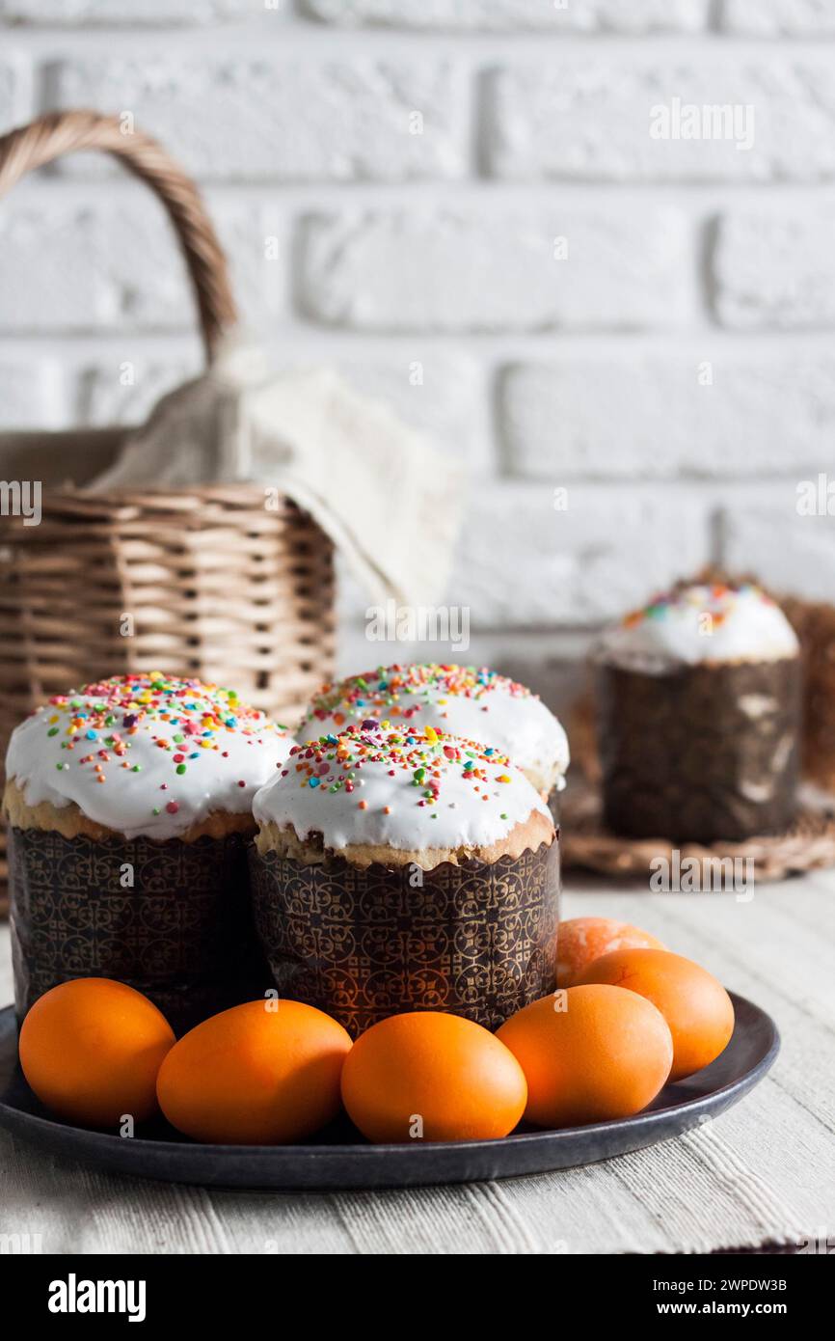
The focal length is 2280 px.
- how far away is the easter cake at (x=404, y=876) from the brown patterned paper baking mold at (x=411, y=934)
- 18 mm
- how far away is the beige linen cloth at (x=309, y=466) from the white icing topping at (x=399, y=791)
A. 214 mm B. 327 mm
- B
- how far away is the orange dyed egg at (x=255, y=1075) from the spot at pixel (x=27, y=566)
A. 352 mm B. 594 mm
- A
